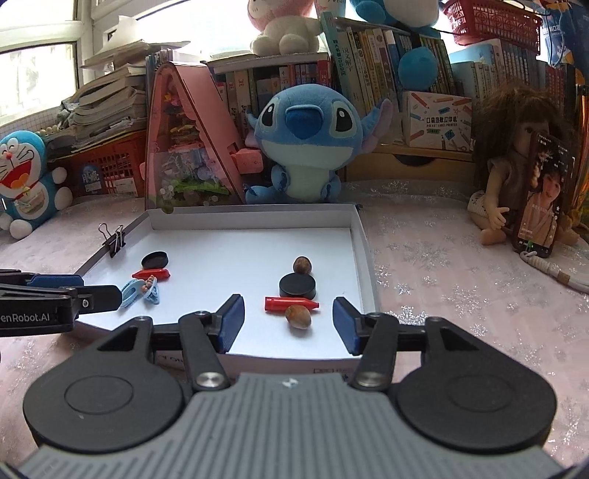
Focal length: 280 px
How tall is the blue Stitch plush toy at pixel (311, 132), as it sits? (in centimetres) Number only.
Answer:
17
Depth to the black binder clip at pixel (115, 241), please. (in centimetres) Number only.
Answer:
30
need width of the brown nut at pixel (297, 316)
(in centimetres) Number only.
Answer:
2
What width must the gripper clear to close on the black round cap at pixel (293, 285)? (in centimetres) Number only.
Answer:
3
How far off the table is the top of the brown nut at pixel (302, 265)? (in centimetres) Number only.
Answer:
2
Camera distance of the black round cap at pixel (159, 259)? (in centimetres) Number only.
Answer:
30
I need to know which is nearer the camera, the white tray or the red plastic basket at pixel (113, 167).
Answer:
white tray
